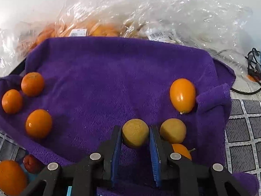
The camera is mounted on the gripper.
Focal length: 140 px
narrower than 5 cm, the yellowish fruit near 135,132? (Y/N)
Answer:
Y
